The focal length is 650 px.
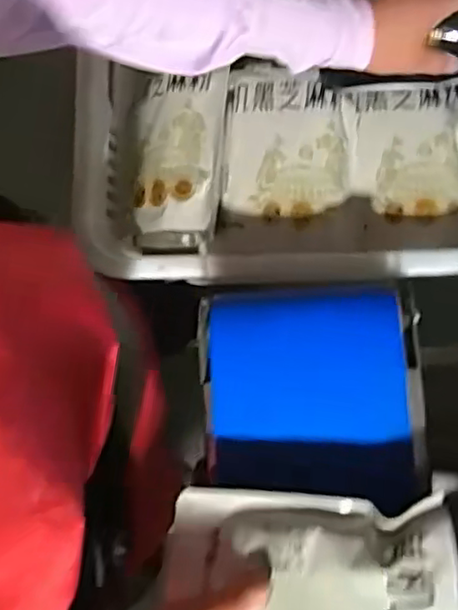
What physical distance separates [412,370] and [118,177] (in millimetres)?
324

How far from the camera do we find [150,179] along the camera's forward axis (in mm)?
585

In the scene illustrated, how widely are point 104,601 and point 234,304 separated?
0.694ft

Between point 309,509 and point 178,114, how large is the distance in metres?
0.345

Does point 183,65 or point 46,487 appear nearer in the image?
point 46,487

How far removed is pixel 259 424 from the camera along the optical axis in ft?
1.549

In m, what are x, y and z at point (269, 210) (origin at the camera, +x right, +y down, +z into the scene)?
(0.037, -0.087, 0.565)

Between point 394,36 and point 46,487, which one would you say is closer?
point 46,487

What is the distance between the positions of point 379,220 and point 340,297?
122 millimetres

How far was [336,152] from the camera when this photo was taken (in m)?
0.559

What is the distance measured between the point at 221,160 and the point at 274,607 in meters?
0.349

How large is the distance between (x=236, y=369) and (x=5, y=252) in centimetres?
24.7

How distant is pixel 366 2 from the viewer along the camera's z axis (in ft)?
1.381

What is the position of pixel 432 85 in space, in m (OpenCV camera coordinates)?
(0.183, -0.199, 0.545)

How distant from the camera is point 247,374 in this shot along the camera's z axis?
0.479m

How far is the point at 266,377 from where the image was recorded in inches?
18.80

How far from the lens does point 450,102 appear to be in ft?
1.844

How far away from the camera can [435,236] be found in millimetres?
562

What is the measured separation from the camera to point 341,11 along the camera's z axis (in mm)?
416

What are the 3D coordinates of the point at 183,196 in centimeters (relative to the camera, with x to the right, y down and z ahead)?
(-3.9, -10.0, 56.6)
